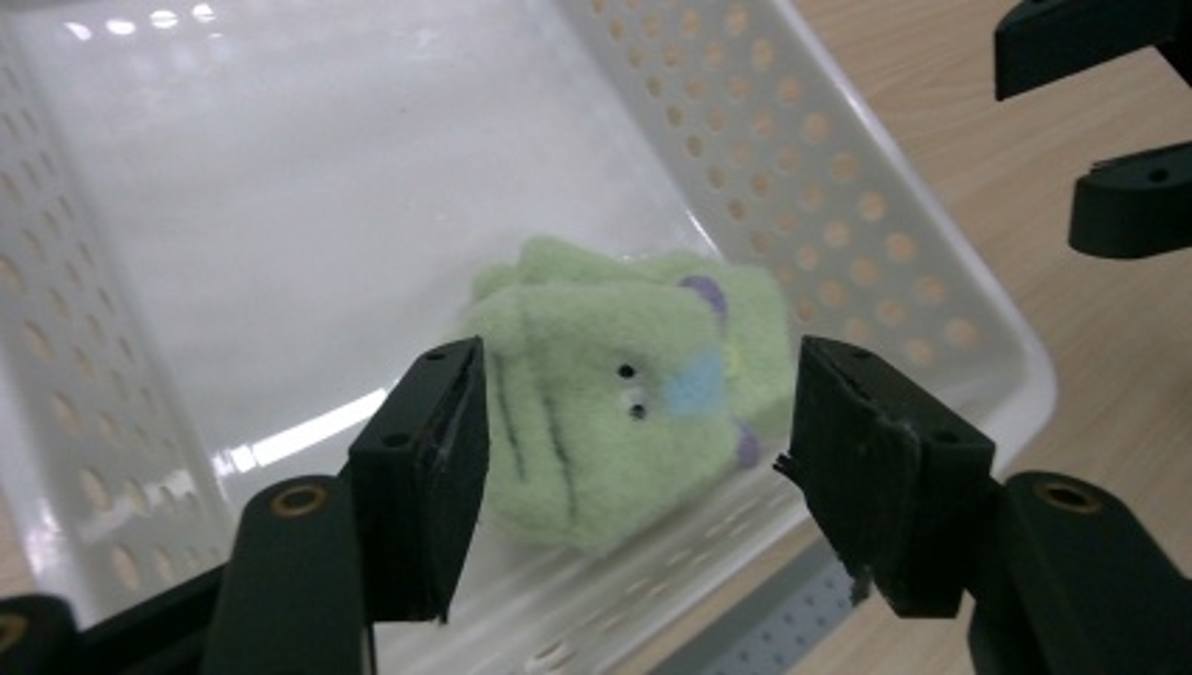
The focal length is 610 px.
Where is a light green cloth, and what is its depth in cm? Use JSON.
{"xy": [642, 381], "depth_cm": 15.6}
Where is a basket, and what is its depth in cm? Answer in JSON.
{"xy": [279, 161], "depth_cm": 20.7}
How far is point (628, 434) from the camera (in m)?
0.153
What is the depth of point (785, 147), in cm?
20.4
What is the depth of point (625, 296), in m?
0.157
